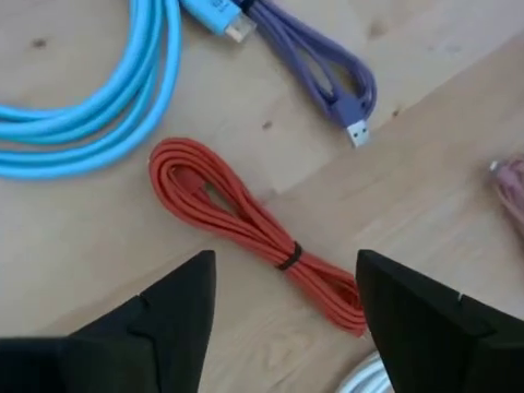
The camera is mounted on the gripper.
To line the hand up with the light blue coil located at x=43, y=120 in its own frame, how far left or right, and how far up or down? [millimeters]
It's 104 mm to the left and 35 mm up in the gripper's frame.
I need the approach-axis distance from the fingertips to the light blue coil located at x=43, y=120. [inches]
Approximately 2.5 in.
